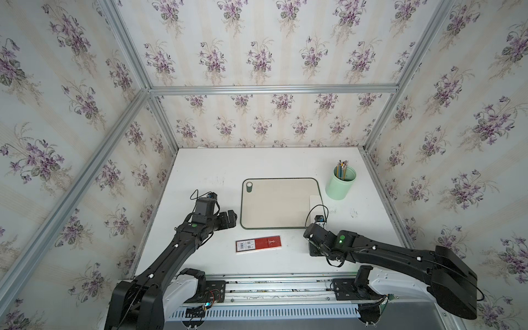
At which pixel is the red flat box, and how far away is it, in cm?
(263, 244), 84.8 cm
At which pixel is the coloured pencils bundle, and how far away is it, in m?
(341, 165), 0.907 m
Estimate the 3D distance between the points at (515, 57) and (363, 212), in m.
0.700
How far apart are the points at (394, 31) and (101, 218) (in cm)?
132.7
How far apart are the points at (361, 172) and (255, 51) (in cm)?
83.2
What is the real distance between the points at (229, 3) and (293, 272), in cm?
106.2
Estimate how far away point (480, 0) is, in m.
0.644
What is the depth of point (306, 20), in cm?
78.7
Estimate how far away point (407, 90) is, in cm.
94.9
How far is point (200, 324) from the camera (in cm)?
68.4
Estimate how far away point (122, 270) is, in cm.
79.8
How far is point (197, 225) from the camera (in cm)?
62.3
